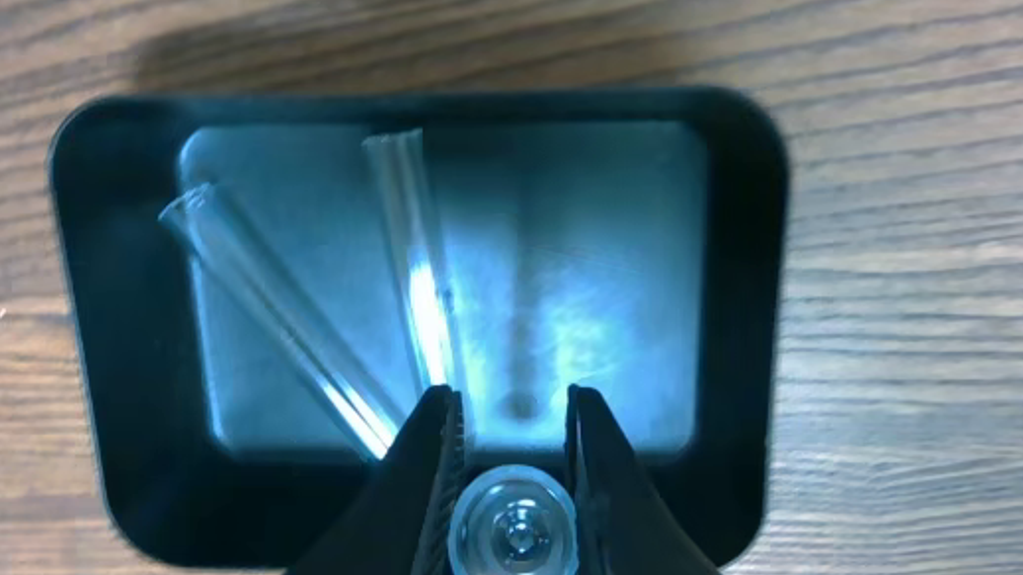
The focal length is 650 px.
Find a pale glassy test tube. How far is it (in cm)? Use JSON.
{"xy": [204, 218], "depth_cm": 20.5}
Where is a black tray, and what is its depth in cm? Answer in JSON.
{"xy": [611, 188], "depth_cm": 19.8}
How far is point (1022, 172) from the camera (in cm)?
19.4
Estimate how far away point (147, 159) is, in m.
0.187
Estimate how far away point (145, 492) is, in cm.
18.9
